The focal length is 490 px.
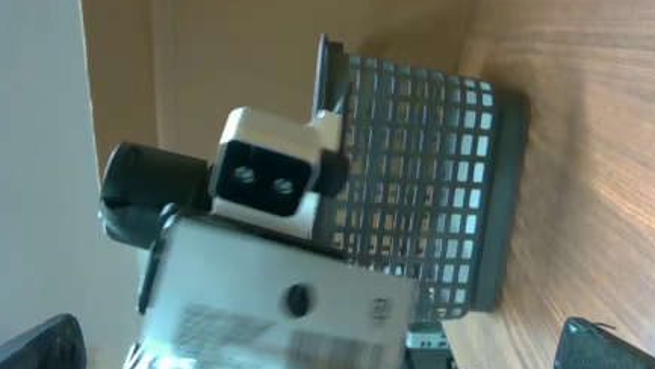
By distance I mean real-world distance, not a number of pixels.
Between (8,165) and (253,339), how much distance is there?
9.590 ft

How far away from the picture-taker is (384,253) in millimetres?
666

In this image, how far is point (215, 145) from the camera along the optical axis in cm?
103.5

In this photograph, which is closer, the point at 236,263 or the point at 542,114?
the point at 236,263

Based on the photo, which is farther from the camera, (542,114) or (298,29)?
(298,29)

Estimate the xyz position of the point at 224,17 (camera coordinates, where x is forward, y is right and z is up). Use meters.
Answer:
(0.944, -0.202, 0.328)

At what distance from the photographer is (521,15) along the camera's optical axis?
0.688m

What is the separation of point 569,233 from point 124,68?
863mm

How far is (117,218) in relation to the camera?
1.045 ft

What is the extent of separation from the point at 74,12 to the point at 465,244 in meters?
2.317

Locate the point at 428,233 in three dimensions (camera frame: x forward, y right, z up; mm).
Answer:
(669, 137, -66)

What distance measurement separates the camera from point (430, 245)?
26.51 inches

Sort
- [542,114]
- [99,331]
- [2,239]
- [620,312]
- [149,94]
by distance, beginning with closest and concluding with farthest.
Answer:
[620,312], [542,114], [149,94], [2,239], [99,331]

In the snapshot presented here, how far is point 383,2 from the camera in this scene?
928 millimetres

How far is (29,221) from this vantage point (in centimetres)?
264.7

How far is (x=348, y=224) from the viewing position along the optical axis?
2.136ft

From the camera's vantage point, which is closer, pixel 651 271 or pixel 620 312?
pixel 651 271

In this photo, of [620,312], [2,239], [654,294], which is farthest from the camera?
[2,239]

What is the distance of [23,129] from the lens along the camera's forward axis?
8.117ft

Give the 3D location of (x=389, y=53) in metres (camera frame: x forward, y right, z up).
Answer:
(0.960, 0.123, 0.259)

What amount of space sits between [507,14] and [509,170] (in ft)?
0.814

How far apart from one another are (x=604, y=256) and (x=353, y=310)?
1.344 feet

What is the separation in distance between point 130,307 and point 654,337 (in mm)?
2863
